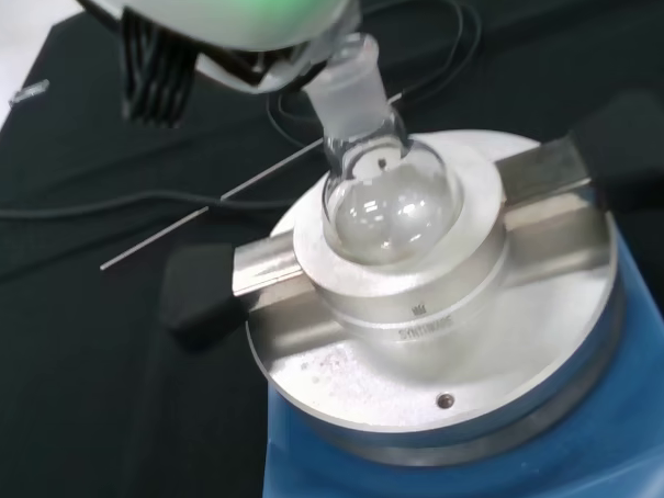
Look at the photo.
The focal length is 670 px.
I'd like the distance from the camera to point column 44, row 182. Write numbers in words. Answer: five hundred seventy-eight millimetres
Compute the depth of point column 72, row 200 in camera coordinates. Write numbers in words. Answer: five hundred forty-five millimetres
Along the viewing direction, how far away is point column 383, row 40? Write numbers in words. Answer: five hundred forty-three millimetres
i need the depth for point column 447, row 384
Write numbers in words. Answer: two hundred thirty-four millimetres
